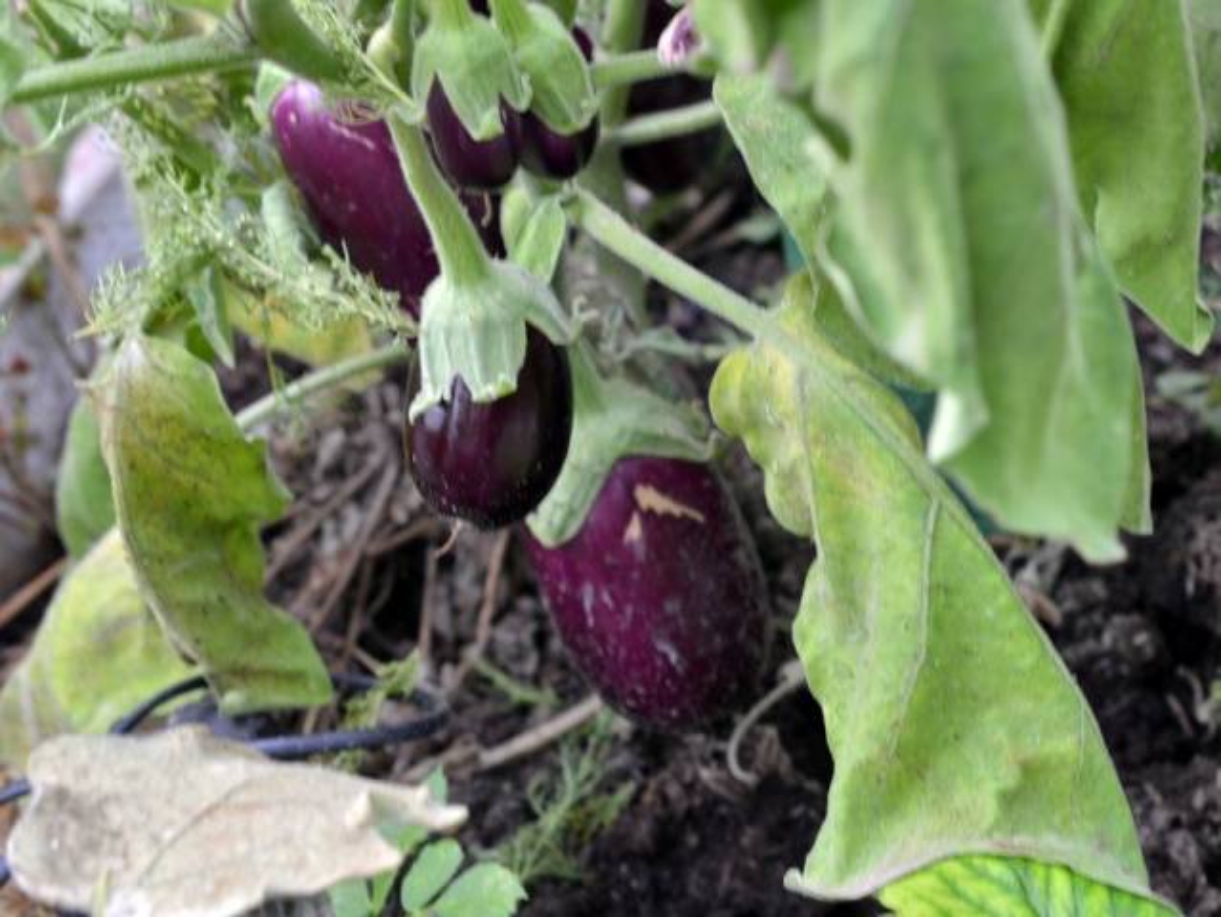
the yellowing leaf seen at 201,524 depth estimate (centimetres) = 78
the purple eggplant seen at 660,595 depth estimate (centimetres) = 77
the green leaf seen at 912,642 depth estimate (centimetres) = 67
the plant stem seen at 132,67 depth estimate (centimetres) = 66
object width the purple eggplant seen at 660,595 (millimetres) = 60
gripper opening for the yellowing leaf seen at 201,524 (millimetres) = 48
